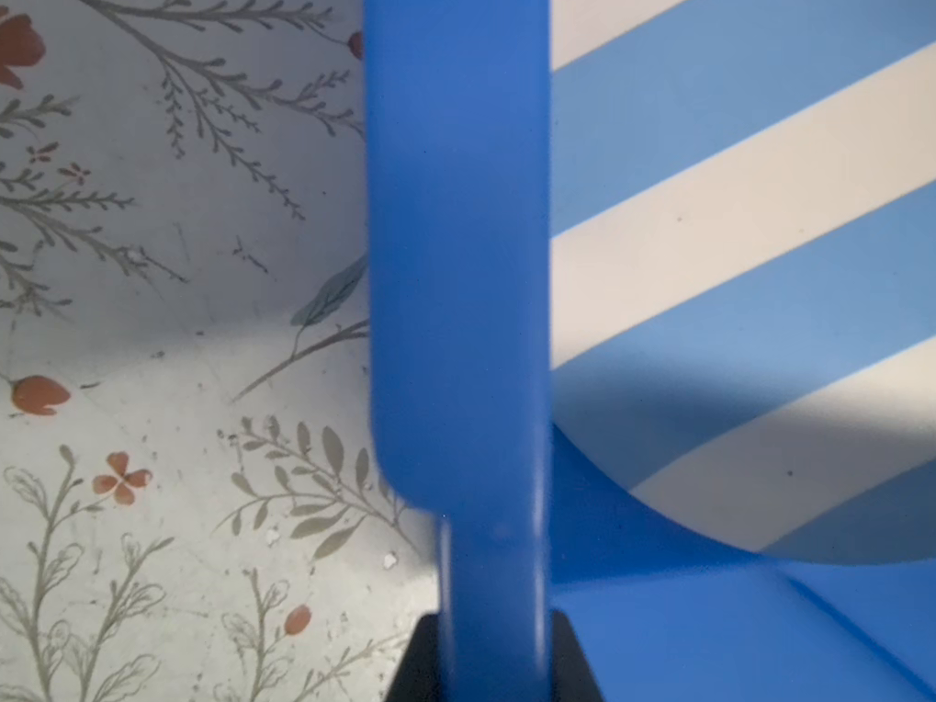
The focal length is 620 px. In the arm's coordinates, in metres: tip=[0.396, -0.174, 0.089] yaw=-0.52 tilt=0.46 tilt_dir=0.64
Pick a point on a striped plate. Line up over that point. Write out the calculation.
Striped plate: at (913, 283)
Spot straight below the gripper: (483, 652)
Gap right in the picture ≈ 0.118 m
Gap up in the picture ≈ 0.049 m
Picture right, in the arm's axes = (cos(yaw), sin(yaw)) = (cos(-0.52), sin(-0.52)) = (0.868, -0.497)
Picture up, in the arm's axes = (-sin(yaw), cos(yaw)) = (0.497, 0.868)
Move = gap right × picture right + gap up × picture up = 0.118 × (0.868, -0.497) + 0.049 × (0.497, 0.868) = (0.127, -0.016) m
New position = tip + move = (0.396, -0.174) + (0.127, -0.016) = (0.523, -0.190) m
Length of the move = √(0.127² + (-0.016)²) = 0.128 m
Lined up before the move (within 0.02 m)? 0.128 ≥ 0.02, so no
